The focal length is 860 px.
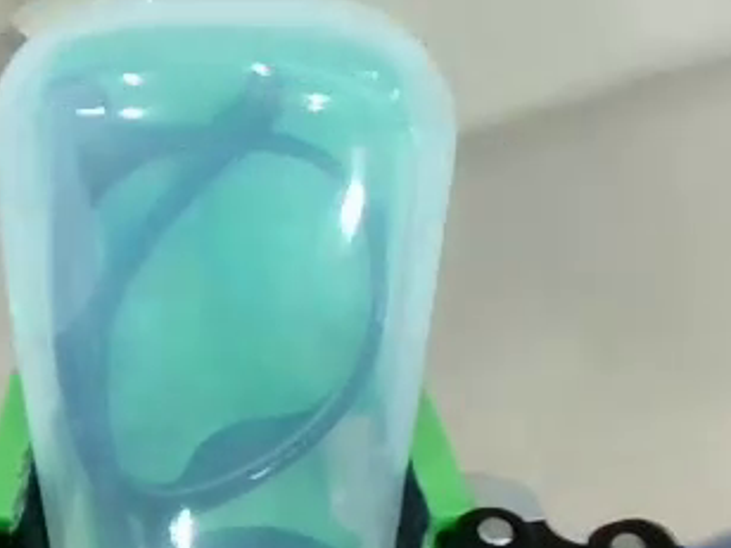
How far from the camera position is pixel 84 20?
0.097 metres

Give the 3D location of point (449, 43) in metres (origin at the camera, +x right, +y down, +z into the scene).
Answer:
(0.029, -0.077, 0.284)

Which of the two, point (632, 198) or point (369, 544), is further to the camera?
point (632, 198)

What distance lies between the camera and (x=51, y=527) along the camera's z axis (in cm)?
11.5

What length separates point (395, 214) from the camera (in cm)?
10.3

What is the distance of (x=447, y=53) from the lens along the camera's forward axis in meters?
0.287

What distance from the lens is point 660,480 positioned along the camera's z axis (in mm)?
497

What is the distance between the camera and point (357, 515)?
0.120 meters

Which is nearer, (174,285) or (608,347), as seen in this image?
(174,285)

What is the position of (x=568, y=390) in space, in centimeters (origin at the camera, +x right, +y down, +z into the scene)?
(10.9, 6.3, 45.0)

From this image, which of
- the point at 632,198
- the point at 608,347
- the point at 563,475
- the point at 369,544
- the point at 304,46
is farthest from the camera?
the point at 563,475

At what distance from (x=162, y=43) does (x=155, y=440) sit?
0.168 feet

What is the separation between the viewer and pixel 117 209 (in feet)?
0.323

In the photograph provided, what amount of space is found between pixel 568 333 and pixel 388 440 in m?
0.330

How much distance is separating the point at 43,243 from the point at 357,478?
2.06 inches

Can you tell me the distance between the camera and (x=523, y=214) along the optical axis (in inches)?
15.48

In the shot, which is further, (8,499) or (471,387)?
(471,387)

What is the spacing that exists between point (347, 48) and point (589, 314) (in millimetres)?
353

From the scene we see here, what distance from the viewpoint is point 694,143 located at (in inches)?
15.18

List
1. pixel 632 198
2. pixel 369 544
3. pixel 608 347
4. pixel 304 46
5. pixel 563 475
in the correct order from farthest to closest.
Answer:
pixel 563 475
pixel 608 347
pixel 632 198
pixel 369 544
pixel 304 46

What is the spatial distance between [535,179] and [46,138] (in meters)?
0.313

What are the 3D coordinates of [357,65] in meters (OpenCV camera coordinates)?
(-0.001, -0.024, 0.097)

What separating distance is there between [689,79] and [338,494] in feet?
1.039
